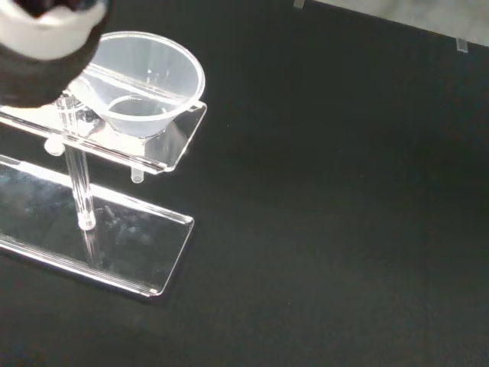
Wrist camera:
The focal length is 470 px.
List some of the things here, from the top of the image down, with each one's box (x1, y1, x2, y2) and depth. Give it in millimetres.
- clear plastic funnel: [70, 31, 205, 138]; 352 mm
- clear acrylic stand: [0, 92, 206, 297]; 474 mm

